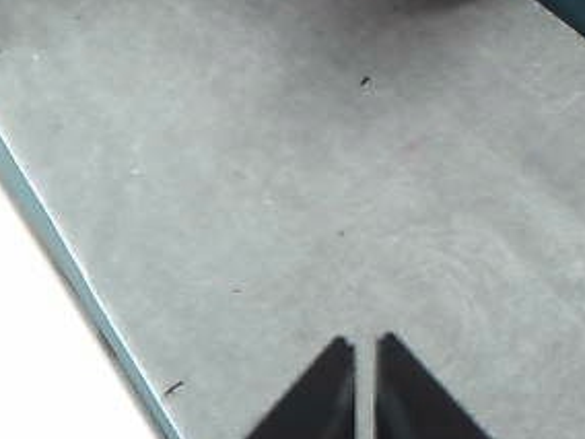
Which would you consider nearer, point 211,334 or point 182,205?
point 211,334

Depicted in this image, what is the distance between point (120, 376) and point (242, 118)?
12.7cm

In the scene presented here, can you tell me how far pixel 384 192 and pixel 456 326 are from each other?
0.068 m

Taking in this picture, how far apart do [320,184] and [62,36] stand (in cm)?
17.9

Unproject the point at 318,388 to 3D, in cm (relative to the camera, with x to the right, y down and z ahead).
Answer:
(0.3, 1.9, 10.6)

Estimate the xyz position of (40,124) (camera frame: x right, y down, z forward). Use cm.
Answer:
(-12.5, -4.8, 47.0)

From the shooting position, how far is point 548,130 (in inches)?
15.07

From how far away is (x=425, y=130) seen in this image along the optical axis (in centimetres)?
40.0

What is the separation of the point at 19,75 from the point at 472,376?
285mm

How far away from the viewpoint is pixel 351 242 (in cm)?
38.7

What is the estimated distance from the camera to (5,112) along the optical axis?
1.576 ft

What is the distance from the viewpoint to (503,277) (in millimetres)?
361

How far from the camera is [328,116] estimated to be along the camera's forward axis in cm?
41.9

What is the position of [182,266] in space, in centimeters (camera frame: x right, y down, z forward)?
(-4.7, 2.0, 40.7)

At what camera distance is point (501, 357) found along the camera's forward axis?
34.7cm

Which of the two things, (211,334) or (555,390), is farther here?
(211,334)

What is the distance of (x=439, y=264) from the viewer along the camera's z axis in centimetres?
37.1

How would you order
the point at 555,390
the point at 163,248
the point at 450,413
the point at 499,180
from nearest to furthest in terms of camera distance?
the point at 450,413
the point at 555,390
the point at 499,180
the point at 163,248

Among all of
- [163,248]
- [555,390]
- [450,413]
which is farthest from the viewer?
[163,248]

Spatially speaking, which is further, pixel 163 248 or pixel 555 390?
pixel 163 248

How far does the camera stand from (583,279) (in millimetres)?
351

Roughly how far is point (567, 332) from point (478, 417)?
0.149 ft

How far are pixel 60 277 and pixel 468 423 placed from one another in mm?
349
